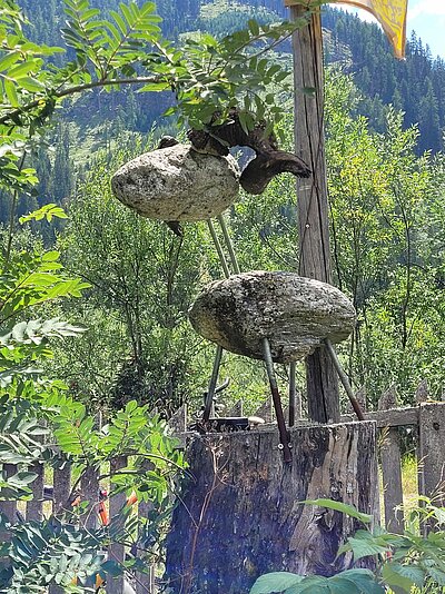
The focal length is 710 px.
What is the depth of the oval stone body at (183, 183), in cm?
182.8
